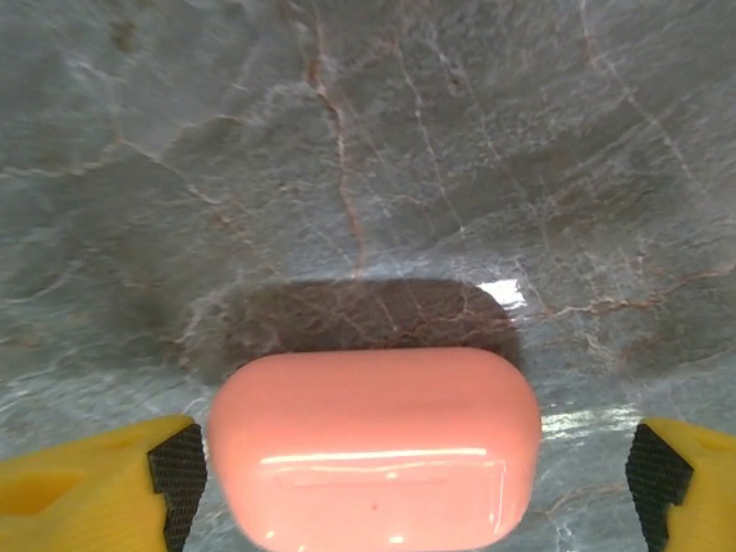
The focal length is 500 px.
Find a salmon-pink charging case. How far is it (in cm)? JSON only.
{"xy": [368, 451], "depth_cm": 8.2}
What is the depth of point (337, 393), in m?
0.085
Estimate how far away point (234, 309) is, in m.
0.092
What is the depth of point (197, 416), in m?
0.105
